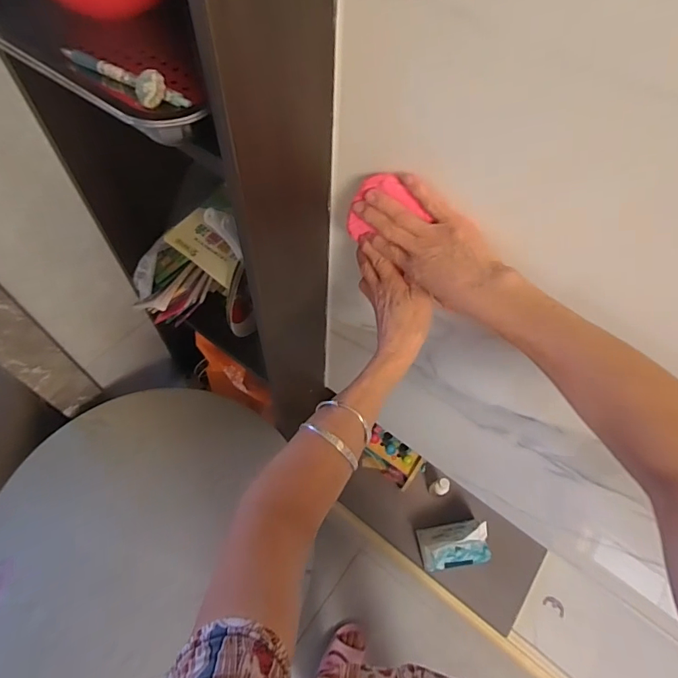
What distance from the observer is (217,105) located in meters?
0.33

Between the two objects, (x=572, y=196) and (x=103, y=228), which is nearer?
(x=572, y=196)

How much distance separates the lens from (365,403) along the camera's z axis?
0.43 metres

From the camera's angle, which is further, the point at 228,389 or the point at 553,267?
the point at 228,389

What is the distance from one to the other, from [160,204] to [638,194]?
0.79 meters

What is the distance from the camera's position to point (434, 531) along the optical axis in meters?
1.01

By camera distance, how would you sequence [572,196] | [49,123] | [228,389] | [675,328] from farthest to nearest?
[228,389] → [49,123] → [572,196] → [675,328]

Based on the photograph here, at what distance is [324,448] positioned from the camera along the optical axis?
0.40 meters

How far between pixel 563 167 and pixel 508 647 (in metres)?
0.92

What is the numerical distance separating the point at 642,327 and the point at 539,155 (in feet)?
0.76

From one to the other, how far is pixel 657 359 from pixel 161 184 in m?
0.85

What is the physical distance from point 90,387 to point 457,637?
105.5 centimetres

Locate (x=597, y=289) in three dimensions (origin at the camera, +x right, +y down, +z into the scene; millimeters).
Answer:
(305, -59, 523)

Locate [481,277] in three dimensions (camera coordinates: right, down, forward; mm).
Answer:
(125, -54, 390)

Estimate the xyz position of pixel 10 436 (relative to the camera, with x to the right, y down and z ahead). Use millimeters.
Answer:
(-1038, 307, 1400)

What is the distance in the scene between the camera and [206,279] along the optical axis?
69.9 cm

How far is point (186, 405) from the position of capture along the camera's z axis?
1.05m

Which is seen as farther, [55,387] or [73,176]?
[55,387]

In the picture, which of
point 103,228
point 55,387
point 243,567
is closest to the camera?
point 243,567

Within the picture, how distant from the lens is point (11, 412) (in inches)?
55.37

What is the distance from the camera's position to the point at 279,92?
0.36 m

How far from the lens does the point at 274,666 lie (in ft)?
0.83

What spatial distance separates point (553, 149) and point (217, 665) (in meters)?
0.58
